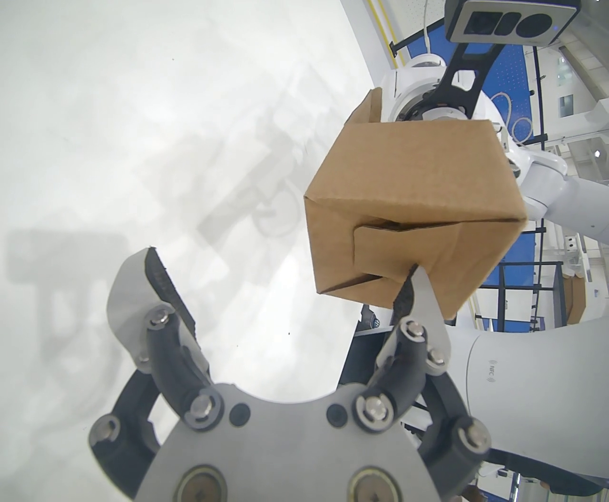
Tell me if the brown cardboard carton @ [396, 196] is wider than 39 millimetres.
Yes.
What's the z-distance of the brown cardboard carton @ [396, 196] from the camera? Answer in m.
About 0.088 metres from the camera.
